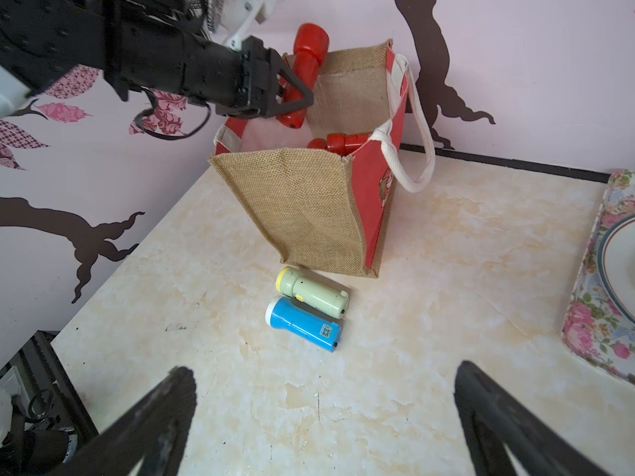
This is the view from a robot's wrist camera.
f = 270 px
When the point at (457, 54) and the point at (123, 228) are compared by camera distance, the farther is the point at (123, 228).
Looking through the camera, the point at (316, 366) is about 403 millimeters away.
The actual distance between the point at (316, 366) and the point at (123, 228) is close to 627 millimeters.
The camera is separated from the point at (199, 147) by 801 millimeters.
